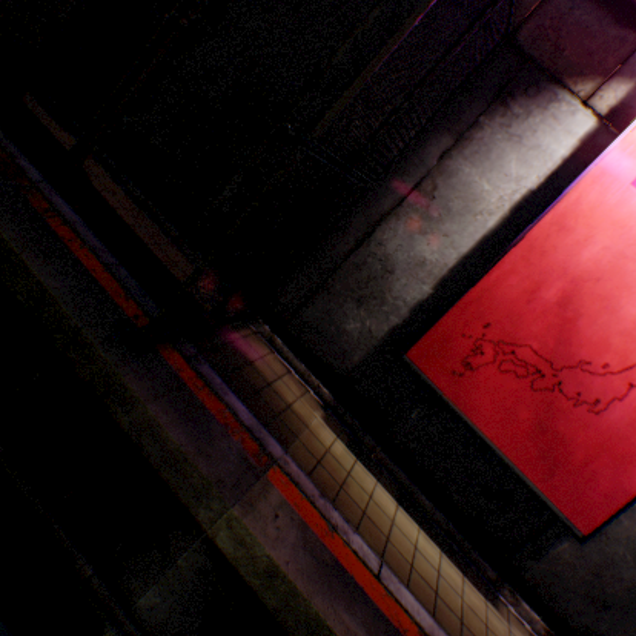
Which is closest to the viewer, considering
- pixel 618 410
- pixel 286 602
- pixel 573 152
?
pixel 286 602

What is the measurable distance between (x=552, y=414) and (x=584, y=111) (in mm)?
3467

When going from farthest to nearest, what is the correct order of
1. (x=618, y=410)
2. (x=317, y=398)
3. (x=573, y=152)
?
(x=317, y=398) → (x=573, y=152) → (x=618, y=410)

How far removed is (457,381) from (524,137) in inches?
119

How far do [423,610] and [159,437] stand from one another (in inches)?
117

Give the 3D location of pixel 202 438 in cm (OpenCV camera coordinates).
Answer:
(-101, 103, 452)

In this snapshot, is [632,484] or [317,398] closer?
[632,484]

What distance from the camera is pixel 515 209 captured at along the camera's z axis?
5.76m

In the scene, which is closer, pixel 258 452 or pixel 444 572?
pixel 258 452

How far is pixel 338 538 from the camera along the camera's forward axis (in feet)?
16.0

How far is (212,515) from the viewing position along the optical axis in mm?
4262

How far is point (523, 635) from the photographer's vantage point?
19.6 feet

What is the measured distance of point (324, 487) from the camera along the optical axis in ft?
17.3

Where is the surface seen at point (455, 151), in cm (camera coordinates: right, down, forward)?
(172, -209, 587)

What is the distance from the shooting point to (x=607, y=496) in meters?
5.26

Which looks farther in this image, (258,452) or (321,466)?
(321,466)

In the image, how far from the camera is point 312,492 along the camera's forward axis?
16.7ft

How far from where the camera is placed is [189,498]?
431 centimetres

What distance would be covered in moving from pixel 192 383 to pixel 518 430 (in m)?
3.49

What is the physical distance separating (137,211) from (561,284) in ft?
18.3

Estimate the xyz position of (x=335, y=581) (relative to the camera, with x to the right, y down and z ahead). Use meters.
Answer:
(0.16, 2.18, 4.43)

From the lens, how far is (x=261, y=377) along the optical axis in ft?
19.7

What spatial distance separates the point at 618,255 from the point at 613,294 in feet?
1.31
